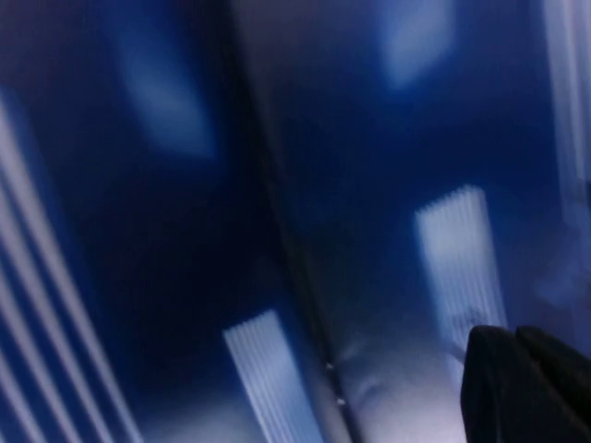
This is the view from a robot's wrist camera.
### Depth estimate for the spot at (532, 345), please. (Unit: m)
0.100m

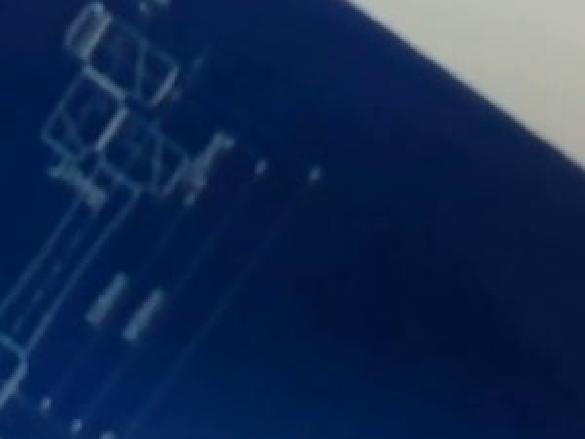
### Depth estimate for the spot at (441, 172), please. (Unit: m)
0.118m

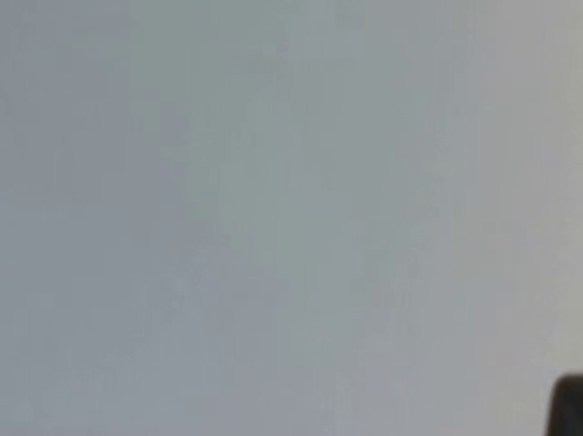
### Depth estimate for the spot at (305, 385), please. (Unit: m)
0.338m

